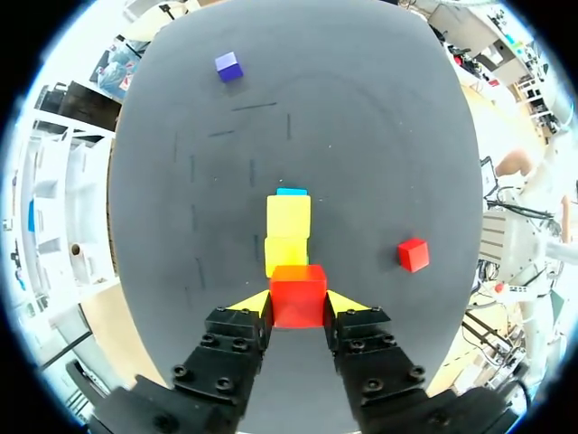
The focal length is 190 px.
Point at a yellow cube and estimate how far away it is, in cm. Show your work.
Pixel: (287, 212)
Opposite edges: (266, 217), (310, 217)
Span in pixels = 310 - 266 = 44 px
Physical span ≈ 3.0 cm
Distance from the camera = focal length × physical span / span in pixels = 190 × 3.0 / 44 = 13.0 cm
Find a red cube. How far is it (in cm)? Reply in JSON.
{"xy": [298, 287], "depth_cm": 10.2}
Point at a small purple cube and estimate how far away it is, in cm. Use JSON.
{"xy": [229, 70], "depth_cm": 18.3}
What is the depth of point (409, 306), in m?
0.230
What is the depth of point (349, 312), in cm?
8.0
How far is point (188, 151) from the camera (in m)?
0.217
